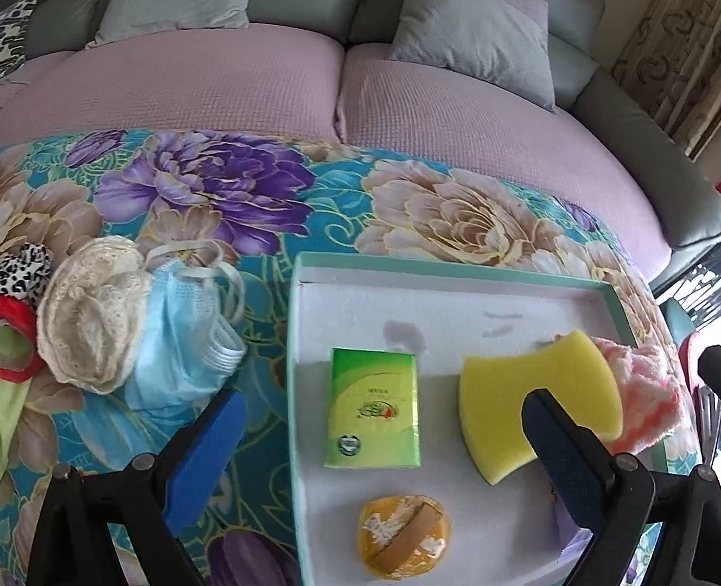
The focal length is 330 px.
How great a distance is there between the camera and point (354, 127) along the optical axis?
397 mm

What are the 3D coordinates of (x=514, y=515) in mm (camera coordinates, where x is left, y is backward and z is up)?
(-93, -158, -139)

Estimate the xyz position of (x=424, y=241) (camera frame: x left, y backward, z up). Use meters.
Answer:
(-0.051, -0.264, 0.042)

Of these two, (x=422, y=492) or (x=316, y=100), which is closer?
(x=422, y=492)

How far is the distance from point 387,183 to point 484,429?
0.730 ft

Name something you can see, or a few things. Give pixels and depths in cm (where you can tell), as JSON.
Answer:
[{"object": "red tape ring", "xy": [4, 339]}, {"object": "leopard scrunchie", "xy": [20, 271]}, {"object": "round orange packet", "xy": [404, 534], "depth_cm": 13.0}, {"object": "green tissue pack", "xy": [373, 407], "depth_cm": 15.8}, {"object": "pink-and-white fluffy cloth", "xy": [644, 396], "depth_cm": 14.3}, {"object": "yellow sponge", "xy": [499, 396], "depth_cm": 16.5}]

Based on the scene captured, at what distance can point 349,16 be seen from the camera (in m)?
0.62

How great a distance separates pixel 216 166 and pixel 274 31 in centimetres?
51.7

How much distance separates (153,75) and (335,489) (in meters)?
0.54

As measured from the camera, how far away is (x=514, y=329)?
9.14 inches

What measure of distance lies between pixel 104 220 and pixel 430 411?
279 mm

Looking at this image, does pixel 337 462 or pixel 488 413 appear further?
pixel 488 413

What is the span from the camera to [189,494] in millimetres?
66

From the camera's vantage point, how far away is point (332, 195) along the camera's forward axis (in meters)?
0.27

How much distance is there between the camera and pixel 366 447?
0.15m

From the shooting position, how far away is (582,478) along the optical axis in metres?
0.06

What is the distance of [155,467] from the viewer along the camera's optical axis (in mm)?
64
